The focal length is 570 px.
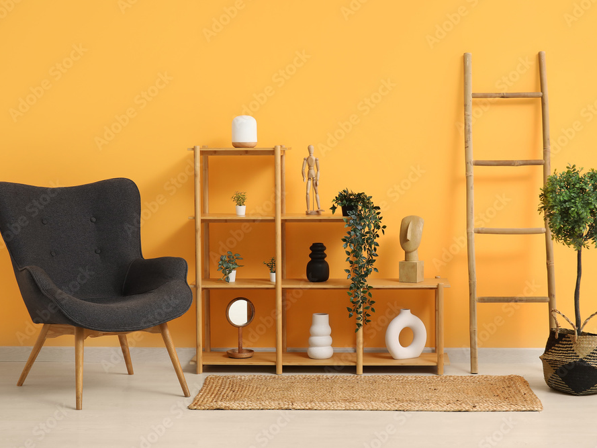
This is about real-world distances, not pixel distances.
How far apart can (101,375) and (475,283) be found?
2033 mm

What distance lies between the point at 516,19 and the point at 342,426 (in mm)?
2356

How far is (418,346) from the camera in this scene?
303 cm

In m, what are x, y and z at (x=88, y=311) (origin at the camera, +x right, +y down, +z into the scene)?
(-0.87, 0.36, 2.37)

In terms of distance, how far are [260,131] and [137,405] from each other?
1.58 meters

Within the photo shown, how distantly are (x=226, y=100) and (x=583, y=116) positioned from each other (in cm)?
199

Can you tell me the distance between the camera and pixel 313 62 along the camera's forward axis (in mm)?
3190

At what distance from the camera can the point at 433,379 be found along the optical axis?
2.82 meters

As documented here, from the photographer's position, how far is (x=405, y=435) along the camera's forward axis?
214 centimetres

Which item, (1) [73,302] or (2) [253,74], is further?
(2) [253,74]

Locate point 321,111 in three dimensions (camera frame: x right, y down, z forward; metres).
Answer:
(0.13, -0.63, 3.20)

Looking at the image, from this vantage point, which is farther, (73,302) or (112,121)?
(112,121)

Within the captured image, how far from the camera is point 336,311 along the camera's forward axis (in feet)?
10.6

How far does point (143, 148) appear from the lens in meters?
3.26

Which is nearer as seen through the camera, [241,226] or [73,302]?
[73,302]

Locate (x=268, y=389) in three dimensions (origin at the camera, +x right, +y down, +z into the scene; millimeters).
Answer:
(-141, 777, 2666)

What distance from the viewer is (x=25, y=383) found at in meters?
2.85

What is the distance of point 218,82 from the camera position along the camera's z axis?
3225mm

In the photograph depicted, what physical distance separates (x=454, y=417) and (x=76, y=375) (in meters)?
1.59

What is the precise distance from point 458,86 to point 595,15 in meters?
0.83

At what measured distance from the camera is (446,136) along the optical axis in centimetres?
317
